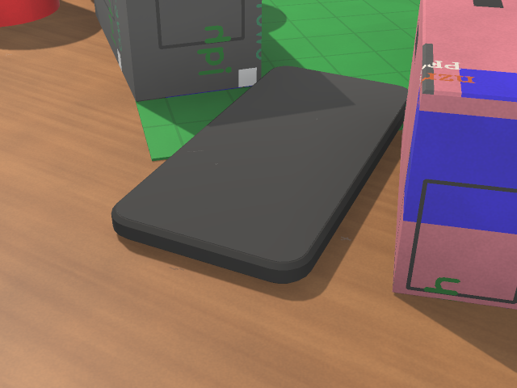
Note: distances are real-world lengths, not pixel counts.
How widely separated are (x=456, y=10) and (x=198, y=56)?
5.13 inches

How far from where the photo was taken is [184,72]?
1.039 ft

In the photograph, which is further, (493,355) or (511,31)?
(511,31)

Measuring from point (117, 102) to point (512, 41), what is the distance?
0.185 m

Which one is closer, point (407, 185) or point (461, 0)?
point (407, 185)

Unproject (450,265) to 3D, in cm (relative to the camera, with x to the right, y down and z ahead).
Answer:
(5.6, 2.1, 19.7)

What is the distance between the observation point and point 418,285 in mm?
203

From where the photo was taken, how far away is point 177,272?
0.215m

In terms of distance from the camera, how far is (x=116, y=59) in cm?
35.8

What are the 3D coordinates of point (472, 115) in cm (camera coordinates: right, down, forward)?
(5.4, -2.0, 17.1)

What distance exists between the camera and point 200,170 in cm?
24.9

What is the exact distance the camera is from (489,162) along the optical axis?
6.96 inches

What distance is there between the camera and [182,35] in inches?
12.09

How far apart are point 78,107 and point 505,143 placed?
20.5 cm

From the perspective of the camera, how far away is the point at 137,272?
0.703 feet

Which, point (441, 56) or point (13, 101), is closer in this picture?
point (441, 56)

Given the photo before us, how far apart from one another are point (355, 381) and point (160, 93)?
18.5 cm

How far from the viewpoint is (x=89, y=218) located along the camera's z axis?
0.239m

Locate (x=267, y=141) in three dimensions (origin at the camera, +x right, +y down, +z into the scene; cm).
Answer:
(0.4, -2.1, 26.8)

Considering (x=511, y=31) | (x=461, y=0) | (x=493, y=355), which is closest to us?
(x=493, y=355)

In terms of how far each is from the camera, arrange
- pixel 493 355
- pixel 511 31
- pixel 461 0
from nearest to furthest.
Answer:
1. pixel 493 355
2. pixel 511 31
3. pixel 461 0

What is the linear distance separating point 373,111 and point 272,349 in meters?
0.138

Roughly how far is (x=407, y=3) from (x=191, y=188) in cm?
27.2
